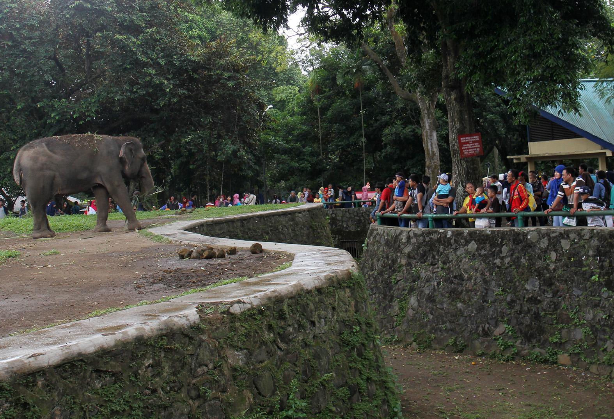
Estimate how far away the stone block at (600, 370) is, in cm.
741.8
